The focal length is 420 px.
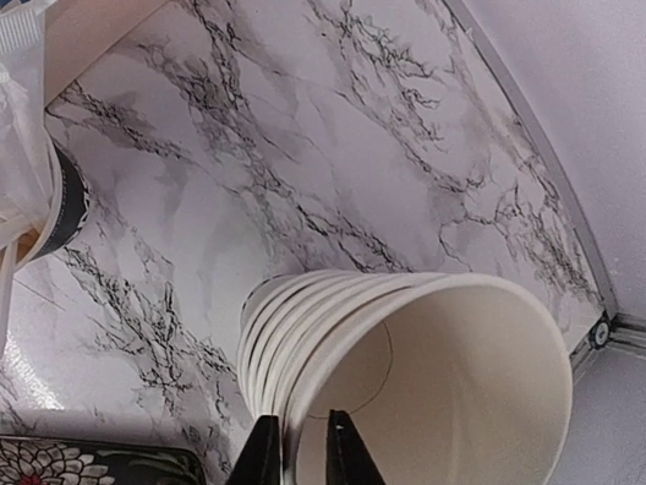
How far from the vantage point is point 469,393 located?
142 millimetres

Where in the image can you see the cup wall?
[304, 419]

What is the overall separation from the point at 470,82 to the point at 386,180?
12.9cm

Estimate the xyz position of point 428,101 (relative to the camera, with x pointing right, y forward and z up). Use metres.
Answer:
(0.090, 0.334, 0.117)

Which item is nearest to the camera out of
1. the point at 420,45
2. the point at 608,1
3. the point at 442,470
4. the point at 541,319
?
the point at 541,319

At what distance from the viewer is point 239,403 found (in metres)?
0.294

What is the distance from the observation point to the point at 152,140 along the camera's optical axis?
274 mm

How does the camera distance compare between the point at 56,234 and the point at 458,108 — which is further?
the point at 458,108

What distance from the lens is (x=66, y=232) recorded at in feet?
0.699

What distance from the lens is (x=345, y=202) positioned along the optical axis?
31.4 centimetres

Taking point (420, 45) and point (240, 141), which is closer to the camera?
point (240, 141)

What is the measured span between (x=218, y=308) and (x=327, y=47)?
216 millimetres

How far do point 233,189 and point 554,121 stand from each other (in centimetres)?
31.3

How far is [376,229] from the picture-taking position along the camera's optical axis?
0.321 m

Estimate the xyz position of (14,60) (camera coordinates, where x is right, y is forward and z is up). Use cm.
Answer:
(-6.3, 6.5, 3.7)

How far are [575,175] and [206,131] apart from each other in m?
0.357

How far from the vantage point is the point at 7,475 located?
23.0 centimetres

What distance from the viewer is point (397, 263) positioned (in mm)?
326
